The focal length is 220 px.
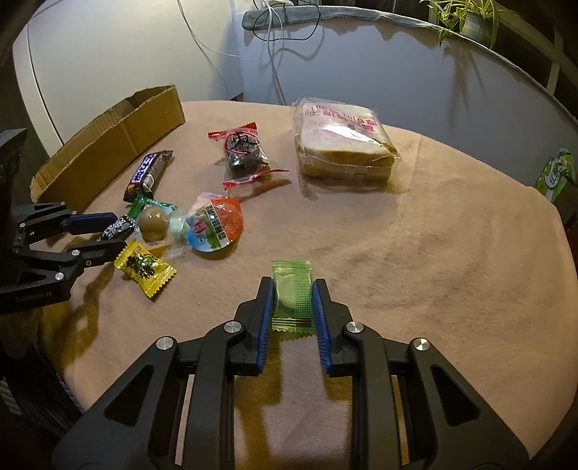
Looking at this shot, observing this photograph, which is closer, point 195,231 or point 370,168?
point 195,231

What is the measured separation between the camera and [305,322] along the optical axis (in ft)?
0.37

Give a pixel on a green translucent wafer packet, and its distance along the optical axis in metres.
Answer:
(292, 286), 0.124 metres

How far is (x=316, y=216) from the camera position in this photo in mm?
165

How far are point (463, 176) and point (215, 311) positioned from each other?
0.880ft

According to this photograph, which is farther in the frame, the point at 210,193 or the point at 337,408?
the point at 210,193

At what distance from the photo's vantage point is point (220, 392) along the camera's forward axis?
47 millimetres

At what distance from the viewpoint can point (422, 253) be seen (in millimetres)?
137

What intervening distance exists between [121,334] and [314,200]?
0.587 feet

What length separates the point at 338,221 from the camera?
160 mm

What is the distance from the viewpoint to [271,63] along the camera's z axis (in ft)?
1.91

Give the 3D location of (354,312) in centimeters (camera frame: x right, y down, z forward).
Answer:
(3.7, 4.9, 11.8)

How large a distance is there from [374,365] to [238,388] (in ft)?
0.26

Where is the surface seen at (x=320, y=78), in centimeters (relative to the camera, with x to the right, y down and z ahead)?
(9.5, -46.1, 56.9)

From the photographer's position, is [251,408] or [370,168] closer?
[251,408]

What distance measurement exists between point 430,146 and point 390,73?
43.0cm

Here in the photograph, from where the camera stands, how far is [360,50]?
45.0cm

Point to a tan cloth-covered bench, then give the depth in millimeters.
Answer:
(415, 253), 138 millimeters

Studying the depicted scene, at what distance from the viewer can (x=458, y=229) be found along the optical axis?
147 mm
